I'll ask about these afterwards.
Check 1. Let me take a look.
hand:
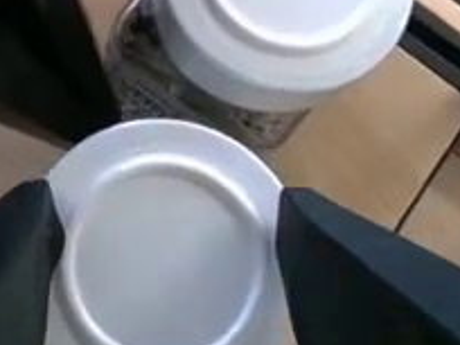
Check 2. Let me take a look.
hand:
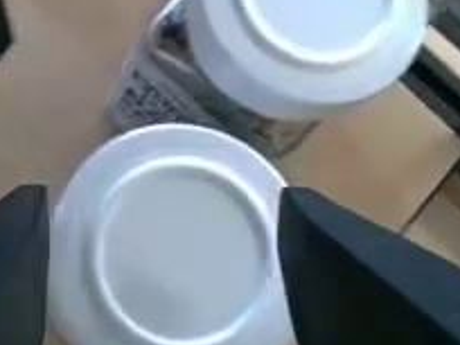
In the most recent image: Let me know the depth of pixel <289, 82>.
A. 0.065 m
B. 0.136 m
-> B
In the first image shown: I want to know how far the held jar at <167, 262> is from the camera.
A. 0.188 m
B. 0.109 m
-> B
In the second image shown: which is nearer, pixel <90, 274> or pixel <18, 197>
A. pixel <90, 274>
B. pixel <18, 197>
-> B
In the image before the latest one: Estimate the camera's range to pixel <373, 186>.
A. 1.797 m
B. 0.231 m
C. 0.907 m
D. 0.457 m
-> B
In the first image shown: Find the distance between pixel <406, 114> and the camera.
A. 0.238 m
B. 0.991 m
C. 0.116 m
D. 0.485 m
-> A
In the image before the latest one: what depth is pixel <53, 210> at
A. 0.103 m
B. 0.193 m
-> A
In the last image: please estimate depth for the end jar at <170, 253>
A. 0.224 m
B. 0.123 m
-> B
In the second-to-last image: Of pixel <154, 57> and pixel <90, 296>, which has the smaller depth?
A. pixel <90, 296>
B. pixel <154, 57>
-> A
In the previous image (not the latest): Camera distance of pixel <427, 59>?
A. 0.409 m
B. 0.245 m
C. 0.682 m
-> B
